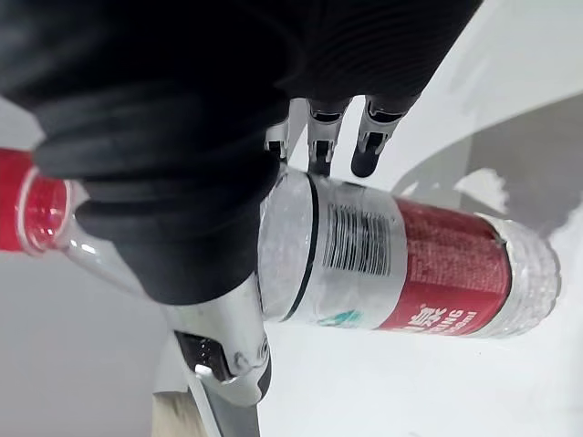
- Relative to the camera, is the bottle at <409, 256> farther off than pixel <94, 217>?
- yes
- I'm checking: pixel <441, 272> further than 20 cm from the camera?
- no
